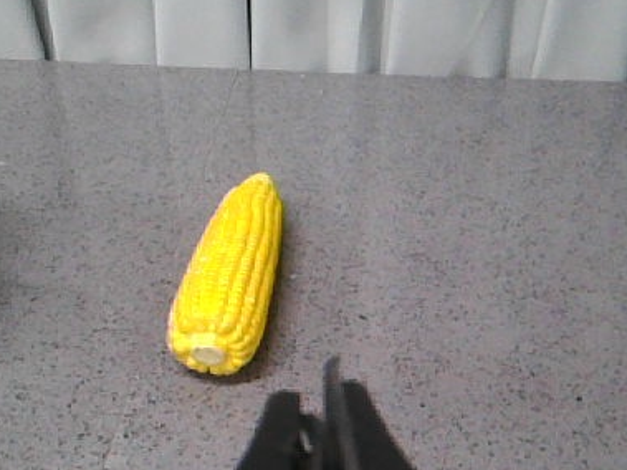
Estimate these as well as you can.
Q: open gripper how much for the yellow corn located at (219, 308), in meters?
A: 0.047
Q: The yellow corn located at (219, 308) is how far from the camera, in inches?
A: 16.5
